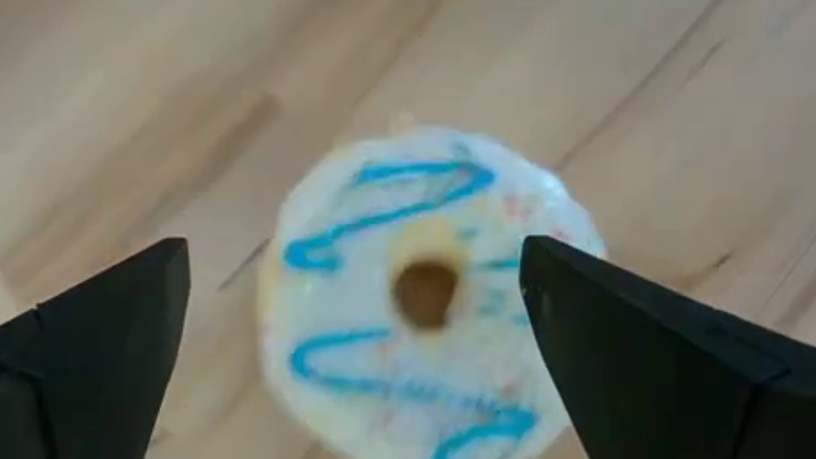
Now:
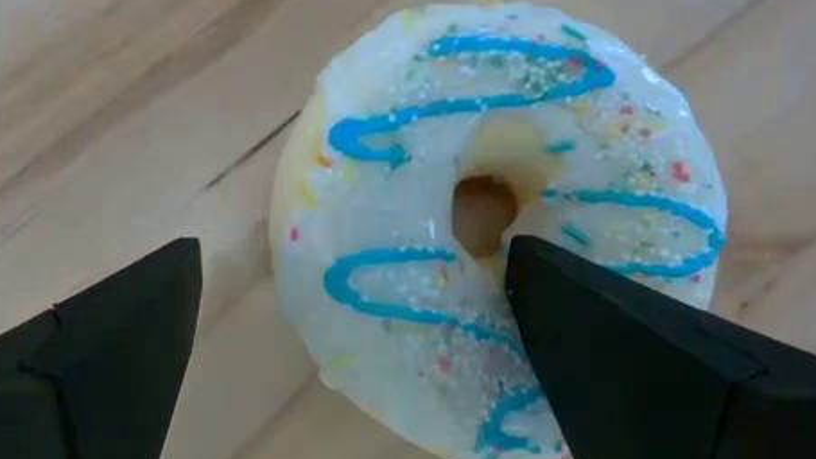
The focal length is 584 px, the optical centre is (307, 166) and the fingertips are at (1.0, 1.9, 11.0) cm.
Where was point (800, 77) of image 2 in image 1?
[676, 151]
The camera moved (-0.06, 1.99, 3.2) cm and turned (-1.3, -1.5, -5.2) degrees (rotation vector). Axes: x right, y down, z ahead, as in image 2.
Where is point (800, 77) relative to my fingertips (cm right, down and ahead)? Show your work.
Match in image 1: (676, 151)
Lens distortion: small
Corrected for the turn = (676, 151) rotated by (1.3, 1.5, 5.2) degrees = (698, 172)
Parallax in x = 698 − 800 = -102 px
Pixels from centre = 698 − 307 = 391 px
Depth = (focal length × move right − pixels from centre × move ahead) ÷ parallax = (584 × (-0.06) − 391 × 3.2) ÷ (-102) = (-35.04 − 1251.2) ÷ (-102) = -1286.24 ÷ (-102) = 12.6 cm
Right of the camera = (x − centre x) × depth ÷ focal length = (800 − 307) × 12.6 ÷ 584 = 10.6 cm
Down from the camera = (y − centre y) × depth ÷ focal length = (77 − 166) × 12.6 ÷ 584 = -1.9 cm
From the fingertips = (right, down, depth) − fingertips = (10.6, -1.9, 12.6) − (1.0, 1.9, 11.0) = (9.6, -3.8, 1.6) cm
Between the fingers? no
